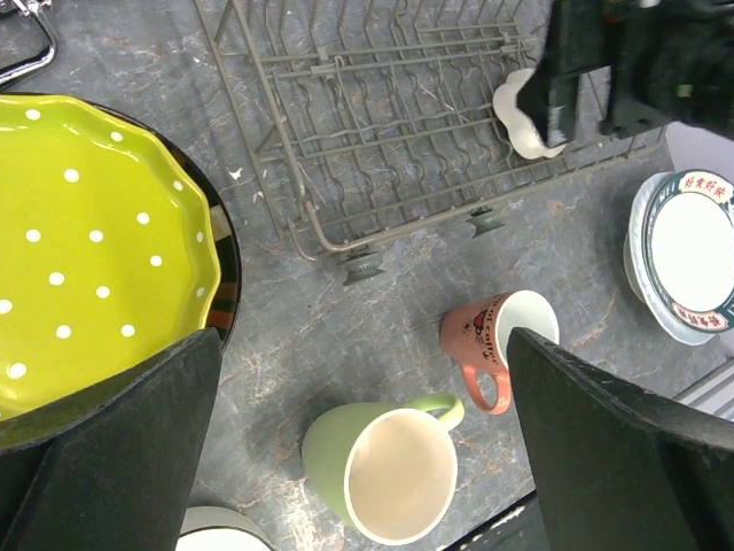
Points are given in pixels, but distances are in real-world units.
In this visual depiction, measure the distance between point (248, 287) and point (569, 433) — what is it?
305 millimetres

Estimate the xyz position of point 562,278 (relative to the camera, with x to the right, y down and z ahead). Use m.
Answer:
(0.214, 0.003, 0.541)

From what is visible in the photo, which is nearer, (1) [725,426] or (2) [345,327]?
(1) [725,426]

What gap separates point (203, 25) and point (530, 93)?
0.845 ft

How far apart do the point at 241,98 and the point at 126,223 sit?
14.2cm

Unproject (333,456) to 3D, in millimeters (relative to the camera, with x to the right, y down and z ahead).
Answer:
(-21, 114, 311)

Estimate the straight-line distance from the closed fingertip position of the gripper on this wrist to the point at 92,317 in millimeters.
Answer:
227

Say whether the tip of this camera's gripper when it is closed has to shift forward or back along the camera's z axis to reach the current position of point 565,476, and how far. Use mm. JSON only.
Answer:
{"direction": "back", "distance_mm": 44}

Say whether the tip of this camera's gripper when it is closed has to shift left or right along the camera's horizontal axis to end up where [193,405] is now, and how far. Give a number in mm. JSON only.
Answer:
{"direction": "left", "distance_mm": 43}

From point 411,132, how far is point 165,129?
0.22m

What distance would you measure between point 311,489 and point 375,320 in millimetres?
143

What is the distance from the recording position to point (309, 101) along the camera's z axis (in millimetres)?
417

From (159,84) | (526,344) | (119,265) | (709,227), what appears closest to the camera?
(526,344)

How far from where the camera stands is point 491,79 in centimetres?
52.5

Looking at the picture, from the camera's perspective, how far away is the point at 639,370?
0.58 m

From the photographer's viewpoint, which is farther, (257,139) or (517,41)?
(517,41)

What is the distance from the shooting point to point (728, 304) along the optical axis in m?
0.61

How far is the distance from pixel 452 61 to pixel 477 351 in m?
0.30

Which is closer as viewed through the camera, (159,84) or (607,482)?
(607,482)

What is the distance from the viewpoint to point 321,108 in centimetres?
42.5

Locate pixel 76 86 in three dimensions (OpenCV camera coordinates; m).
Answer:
(-0.199, -0.129, 0.337)

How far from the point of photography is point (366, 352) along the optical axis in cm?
41.6

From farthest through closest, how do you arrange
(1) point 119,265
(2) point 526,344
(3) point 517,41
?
(3) point 517,41
(1) point 119,265
(2) point 526,344

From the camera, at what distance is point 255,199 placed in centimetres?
38.8

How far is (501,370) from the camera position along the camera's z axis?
0.38 metres

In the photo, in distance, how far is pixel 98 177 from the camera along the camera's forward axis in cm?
31.1

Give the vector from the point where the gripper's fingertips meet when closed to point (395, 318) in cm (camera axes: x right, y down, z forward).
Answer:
(2.5, 1.8, 28.4)
